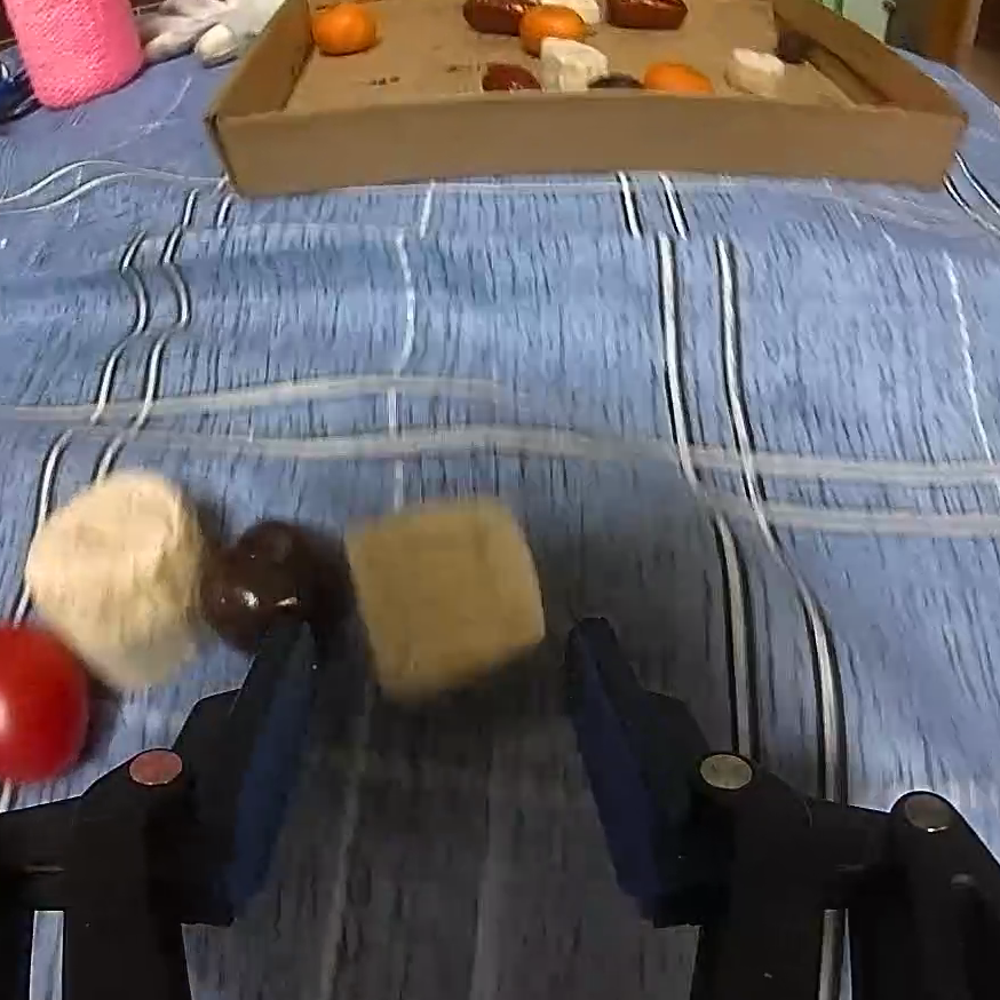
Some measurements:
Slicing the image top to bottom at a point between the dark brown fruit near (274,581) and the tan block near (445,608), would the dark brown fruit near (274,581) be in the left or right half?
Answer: left
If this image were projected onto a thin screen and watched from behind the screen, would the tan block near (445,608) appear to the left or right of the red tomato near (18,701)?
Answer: left
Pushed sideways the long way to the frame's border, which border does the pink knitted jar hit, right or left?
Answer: right
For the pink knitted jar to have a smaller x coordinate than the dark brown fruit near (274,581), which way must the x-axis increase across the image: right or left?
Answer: right
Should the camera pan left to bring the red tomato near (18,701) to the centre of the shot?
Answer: yes
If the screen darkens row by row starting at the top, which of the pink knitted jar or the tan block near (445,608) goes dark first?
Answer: the pink knitted jar
